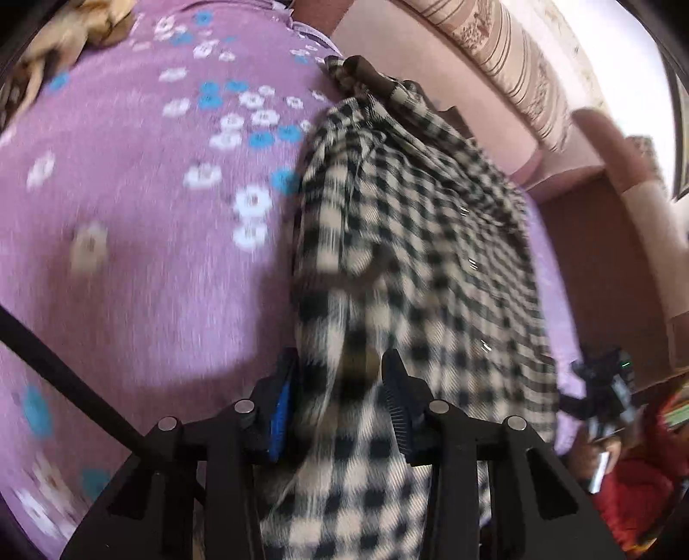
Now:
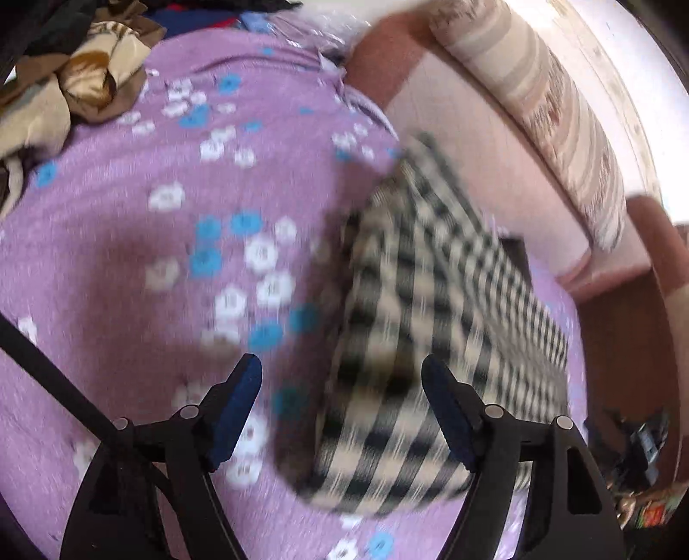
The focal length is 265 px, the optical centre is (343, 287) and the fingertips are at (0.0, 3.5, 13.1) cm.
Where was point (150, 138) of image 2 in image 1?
[150, 50]
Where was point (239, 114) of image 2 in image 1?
[216, 36]
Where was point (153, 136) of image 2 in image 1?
[152, 49]
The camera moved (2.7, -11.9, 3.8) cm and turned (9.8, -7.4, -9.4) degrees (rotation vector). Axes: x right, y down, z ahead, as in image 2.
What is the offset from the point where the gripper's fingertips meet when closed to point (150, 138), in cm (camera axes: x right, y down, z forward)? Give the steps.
Same point in image 1: (150, 50)
Lens distortion: too large to triangulate
Estimated depth ≈ 15.4 cm
Right of the camera ≈ -16.5 cm
Down from the camera ≈ -12.8 cm
From the fingertips = (right, down, depth) - fingertips = (-16.5, -12.8, 15.4) - (0.0, 3.5, 13.1) = (-16.5, -16.3, 2.3) cm
Would the fingertips close on that exact spot? no
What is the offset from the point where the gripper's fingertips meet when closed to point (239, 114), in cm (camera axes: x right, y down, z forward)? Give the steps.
Same point in image 1: (216, 36)
Lens distortion: too large to triangulate
Estimated depth ≈ 21.1 cm
Right of the camera ≈ -10.6 cm
Down from the camera ≈ -17.6 cm
From the fingertips = (right, down, depth) - fingertips = (-10.6, -17.6, 21.1) - (0.0, 3.5, 13.1) = (-10.6, -21.1, 8.0) cm
Would the fingertips close on that exact spot? no
